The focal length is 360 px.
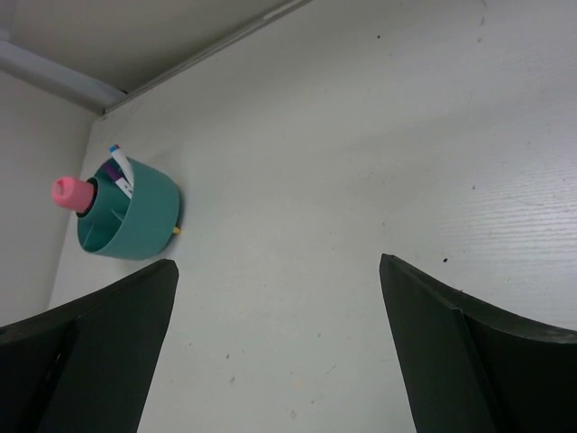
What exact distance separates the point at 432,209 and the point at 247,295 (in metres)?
0.232

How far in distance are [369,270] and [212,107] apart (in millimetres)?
385

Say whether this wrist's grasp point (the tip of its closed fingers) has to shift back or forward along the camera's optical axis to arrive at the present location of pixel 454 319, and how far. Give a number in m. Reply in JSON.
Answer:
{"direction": "back", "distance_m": 0.066}

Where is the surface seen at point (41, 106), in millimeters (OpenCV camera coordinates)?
(-558, -252, 792)

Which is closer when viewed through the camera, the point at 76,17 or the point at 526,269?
the point at 526,269

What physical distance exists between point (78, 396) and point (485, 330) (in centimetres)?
9.1

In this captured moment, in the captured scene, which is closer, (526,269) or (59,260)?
(526,269)

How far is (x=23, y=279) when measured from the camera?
0.721 meters

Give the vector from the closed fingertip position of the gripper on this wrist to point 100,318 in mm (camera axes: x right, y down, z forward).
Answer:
(-44, 6, -58)

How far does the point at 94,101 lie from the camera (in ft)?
2.911

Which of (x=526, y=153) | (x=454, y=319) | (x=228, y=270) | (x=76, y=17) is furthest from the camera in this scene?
(x=76, y=17)

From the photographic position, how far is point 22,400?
0.213 ft

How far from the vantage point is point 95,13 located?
623 mm

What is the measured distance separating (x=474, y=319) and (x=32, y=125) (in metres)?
0.947

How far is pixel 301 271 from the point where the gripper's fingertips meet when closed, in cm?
24.9

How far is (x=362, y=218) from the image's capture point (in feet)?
1.208

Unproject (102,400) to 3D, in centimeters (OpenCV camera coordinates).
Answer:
(-4.9, 4.7, 9.1)

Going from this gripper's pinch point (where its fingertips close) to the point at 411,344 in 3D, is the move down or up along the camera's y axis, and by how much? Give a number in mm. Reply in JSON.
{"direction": "down", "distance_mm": 21}

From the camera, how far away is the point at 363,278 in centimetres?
35.0

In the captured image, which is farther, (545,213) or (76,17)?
(76,17)

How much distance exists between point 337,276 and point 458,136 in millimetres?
178

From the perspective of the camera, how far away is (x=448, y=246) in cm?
31.2

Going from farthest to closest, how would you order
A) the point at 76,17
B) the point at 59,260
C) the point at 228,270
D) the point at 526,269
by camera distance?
1. the point at 59,260
2. the point at 76,17
3. the point at 228,270
4. the point at 526,269

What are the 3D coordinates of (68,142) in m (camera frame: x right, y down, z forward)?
(-0.519, -0.180, 0.824)

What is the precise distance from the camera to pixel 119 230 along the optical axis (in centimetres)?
45.6

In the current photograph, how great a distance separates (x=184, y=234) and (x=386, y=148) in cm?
31.9

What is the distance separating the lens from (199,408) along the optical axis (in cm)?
42.7
